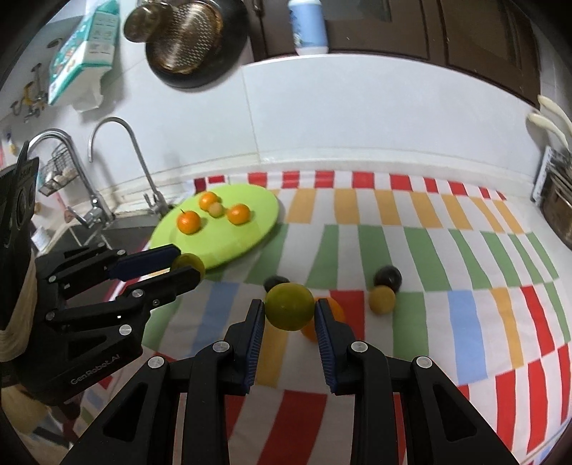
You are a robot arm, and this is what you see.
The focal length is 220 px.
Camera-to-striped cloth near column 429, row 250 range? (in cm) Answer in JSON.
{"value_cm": 24.8}
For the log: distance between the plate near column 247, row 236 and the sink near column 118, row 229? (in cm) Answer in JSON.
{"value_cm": 42.7}
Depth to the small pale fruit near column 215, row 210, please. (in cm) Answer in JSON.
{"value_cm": 34.8}
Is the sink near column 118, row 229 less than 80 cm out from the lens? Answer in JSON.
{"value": true}
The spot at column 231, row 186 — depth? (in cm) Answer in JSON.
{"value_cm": 40.4}
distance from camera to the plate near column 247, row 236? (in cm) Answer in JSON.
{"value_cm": 30.1}
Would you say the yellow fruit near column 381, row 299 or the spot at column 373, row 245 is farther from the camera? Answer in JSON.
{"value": "spot at column 373, row 245"}
